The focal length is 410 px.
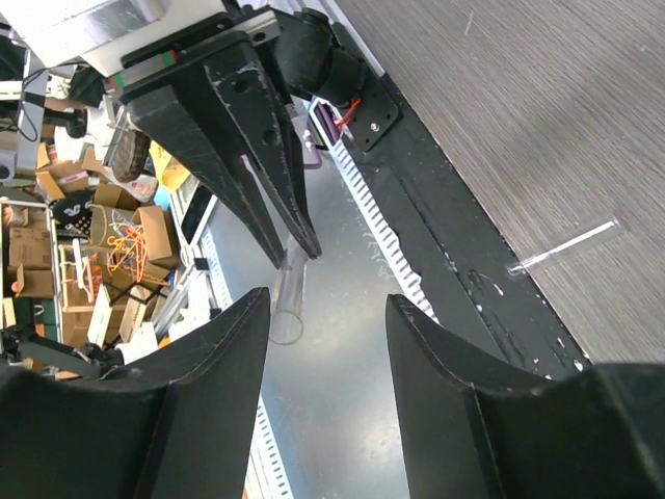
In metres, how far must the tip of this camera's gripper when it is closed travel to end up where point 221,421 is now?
0.069

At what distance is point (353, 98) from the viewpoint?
519mm

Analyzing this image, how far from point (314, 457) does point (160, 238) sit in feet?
7.928

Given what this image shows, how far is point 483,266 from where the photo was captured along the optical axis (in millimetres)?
402

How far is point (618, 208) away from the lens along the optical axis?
323 millimetres

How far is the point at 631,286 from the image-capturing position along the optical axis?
0.315 m

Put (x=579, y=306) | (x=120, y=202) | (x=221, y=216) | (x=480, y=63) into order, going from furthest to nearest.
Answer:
1. (x=120, y=202)
2. (x=221, y=216)
3. (x=480, y=63)
4. (x=579, y=306)

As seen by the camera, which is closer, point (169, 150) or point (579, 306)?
point (169, 150)

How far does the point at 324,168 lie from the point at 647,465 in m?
0.563

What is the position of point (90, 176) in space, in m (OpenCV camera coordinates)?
(-1.878, -0.563, 3.117)

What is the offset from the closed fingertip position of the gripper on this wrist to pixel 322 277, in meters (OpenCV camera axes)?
(-0.013, 0.021, 0.419)

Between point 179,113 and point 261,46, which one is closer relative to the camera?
point 179,113

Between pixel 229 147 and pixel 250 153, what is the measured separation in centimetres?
1.1

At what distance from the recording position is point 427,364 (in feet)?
0.274

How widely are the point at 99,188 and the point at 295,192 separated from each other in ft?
11.078

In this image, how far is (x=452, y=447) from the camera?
0.067 m

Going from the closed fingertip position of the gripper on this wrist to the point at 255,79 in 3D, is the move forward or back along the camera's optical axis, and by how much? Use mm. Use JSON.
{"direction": "forward", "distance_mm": 22}

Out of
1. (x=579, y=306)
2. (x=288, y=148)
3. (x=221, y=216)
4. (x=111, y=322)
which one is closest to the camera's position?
(x=288, y=148)

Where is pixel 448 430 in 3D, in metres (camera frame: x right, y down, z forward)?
(0.019, 0.031, 0.069)

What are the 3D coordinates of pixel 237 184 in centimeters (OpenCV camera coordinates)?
(-4.9, -3.3, 20.8)

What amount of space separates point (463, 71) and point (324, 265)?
0.964ft

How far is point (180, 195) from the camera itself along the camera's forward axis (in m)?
0.906

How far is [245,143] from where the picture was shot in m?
0.202

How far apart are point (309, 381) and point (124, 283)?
257.4 centimetres

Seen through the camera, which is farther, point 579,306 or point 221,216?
point 221,216

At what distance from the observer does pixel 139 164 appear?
1638 millimetres

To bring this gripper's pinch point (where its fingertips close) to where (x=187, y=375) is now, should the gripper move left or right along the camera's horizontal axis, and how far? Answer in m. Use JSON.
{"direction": "left", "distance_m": 0.023}
